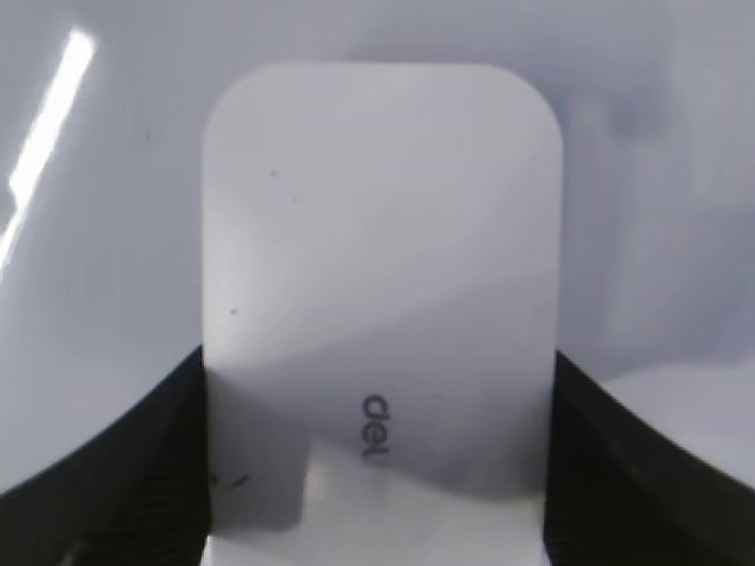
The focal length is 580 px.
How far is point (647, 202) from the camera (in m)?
0.13
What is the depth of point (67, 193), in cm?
13.1
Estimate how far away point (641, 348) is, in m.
0.14
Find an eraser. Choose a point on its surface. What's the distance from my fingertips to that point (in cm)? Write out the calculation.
Where the fingertips would meet: pixel (374, 382), depth: about 12.1 cm
Eraser: pixel (378, 211), depth: about 9.4 cm
Forward = object depth - fingertip depth = 9.4 - 12.1 = -2.7 cm
Right of the fingertips: about 0.1 cm
Down from the fingertips: about -3.4 cm
Distance = sqrt(forward^2 + right^2 + down^2) = sqrt((-2.7)^2 + 0.1^2 + (-3.4)^2) = 4.3 cm
